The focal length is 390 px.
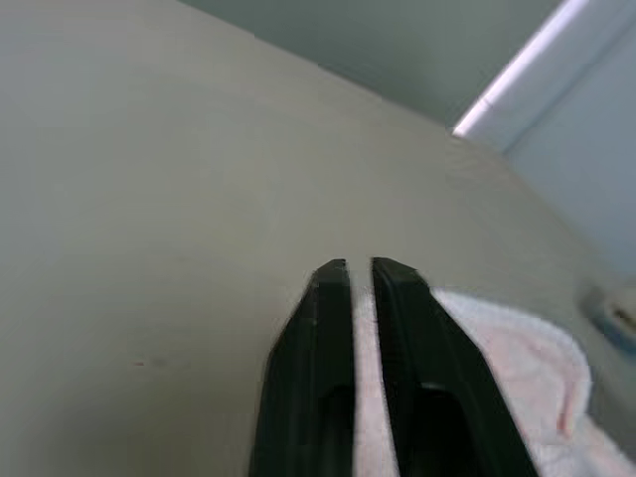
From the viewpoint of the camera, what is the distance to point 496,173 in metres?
0.774

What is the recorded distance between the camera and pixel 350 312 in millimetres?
69

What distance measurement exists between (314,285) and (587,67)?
98.8 centimetres

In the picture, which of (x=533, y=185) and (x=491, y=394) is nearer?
(x=491, y=394)

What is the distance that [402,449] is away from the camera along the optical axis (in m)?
0.069

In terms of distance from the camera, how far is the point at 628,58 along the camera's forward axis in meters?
0.773

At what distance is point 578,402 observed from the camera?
0.680 feet

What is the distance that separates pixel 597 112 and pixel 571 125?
4.9 centimetres

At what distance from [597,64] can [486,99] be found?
223mm

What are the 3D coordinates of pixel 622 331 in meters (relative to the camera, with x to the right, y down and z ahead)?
(0.289, 0.087, 0.365)

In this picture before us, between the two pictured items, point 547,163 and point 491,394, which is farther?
point 547,163

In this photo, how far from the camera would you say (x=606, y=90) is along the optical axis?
0.788 m

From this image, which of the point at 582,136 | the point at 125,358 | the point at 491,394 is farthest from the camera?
the point at 582,136

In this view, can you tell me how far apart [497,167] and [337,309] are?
2.742ft

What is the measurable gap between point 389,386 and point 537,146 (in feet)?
3.087

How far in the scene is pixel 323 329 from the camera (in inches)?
2.62

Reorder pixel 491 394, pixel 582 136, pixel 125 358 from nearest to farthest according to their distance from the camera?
pixel 491 394 < pixel 125 358 < pixel 582 136

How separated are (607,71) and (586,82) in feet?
0.129

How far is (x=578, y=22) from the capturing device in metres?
0.783

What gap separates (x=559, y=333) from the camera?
21.3 centimetres

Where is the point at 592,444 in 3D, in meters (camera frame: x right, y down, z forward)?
(0.148, 0.111, 0.208)

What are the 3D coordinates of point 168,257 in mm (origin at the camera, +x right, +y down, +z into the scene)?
(-73, 9, 193)
